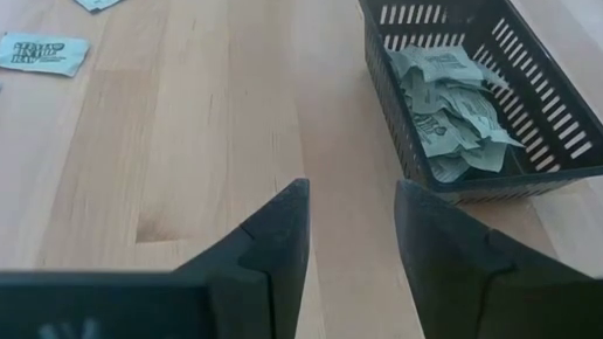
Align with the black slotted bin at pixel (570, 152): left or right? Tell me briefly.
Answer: Confirmed: right.
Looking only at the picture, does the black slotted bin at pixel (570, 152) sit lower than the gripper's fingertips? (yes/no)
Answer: No.
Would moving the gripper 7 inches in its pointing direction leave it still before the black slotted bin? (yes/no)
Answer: no
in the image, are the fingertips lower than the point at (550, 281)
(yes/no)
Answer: No.
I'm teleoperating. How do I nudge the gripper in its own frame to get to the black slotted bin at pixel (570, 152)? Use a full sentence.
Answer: Shift 5.4 inches to the right, 1.1 inches down and 4.2 inches forward.
